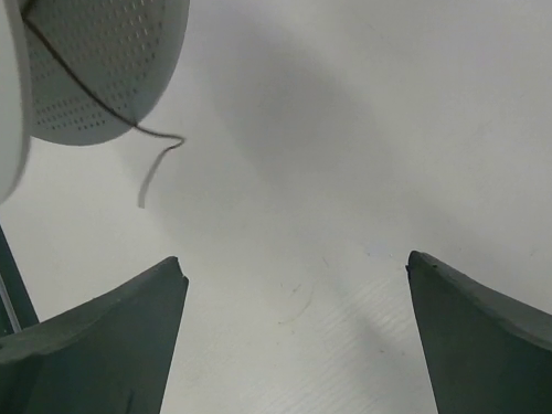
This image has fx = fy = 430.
| the spot at 236,356 camera distance (cm) | 36 |
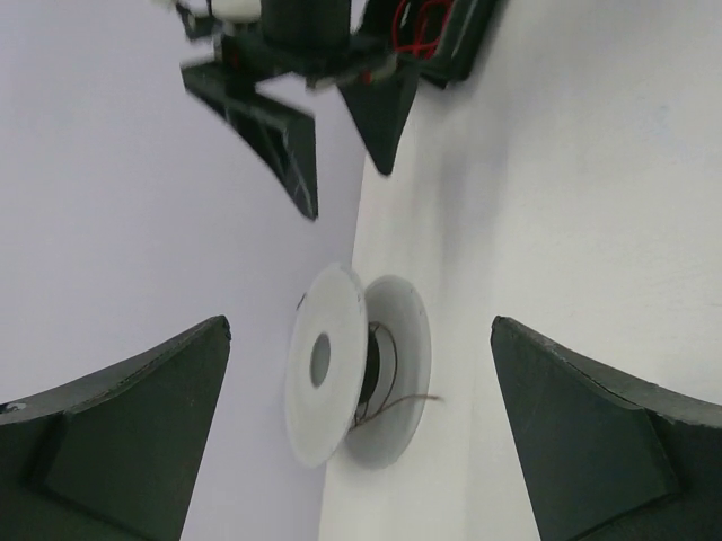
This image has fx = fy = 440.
| the spot at 628,186 camera distance (cm) | 24 |
